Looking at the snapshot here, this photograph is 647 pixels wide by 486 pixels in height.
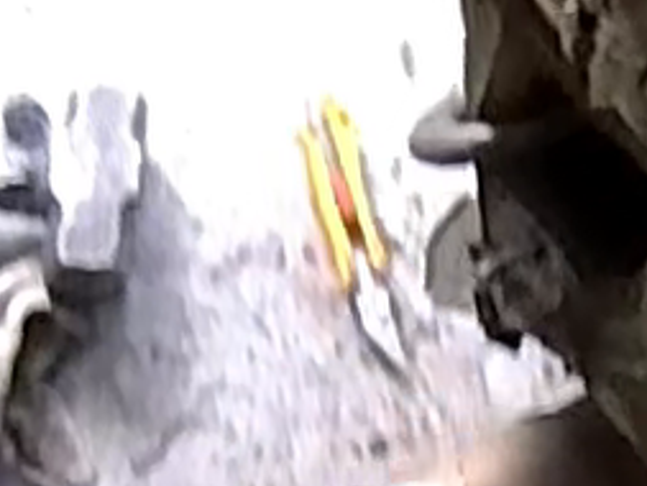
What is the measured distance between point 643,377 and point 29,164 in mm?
560

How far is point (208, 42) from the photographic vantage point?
1.070m

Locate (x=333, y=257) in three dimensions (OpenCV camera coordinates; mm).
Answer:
(6, 8, 964)

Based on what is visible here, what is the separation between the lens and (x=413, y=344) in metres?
0.946

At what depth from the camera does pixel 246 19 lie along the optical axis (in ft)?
3.555

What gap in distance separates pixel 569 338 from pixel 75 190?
17.68 inches

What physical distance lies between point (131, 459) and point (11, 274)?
0.126m

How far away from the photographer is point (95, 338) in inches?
36.38

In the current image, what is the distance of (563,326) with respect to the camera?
0.537m

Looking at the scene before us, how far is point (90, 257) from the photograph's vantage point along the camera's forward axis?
888mm

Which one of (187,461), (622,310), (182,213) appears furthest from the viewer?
(182,213)

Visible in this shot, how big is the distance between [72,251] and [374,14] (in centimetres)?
31.6

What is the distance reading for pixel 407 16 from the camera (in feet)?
3.628

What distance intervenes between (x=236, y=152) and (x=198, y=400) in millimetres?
192

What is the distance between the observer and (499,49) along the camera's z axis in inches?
19.93

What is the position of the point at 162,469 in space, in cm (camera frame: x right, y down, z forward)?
(-8.7, 12.2, 87.9)

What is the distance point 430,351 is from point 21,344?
23.3cm

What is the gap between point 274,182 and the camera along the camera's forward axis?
100.7 cm

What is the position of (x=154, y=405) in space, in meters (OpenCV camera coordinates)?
(-0.094, 0.091, 0.913)

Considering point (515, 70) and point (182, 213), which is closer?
point (515, 70)

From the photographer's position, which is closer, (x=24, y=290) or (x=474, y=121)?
(x=474, y=121)

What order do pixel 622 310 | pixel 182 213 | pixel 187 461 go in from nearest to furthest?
pixel 622 310
pixel 187 461
pixel 182 213

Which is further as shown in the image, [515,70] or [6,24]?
[6,24]
